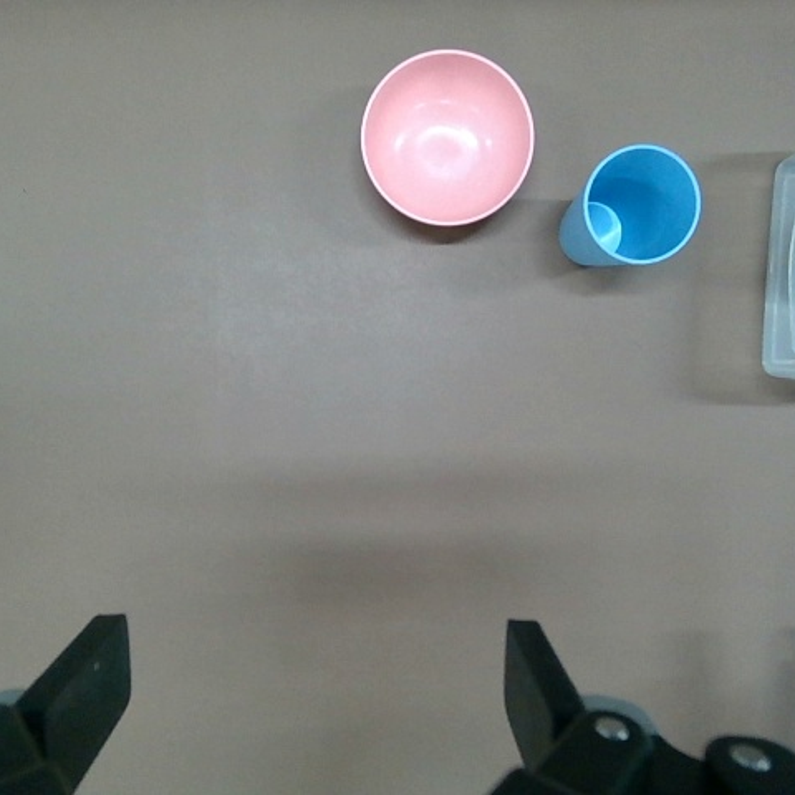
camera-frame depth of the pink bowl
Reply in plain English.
That's 535 mm.
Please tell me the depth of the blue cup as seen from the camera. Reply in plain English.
It's roughly 518 mm from the lens.
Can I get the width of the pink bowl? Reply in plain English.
It's about 137 mm across.
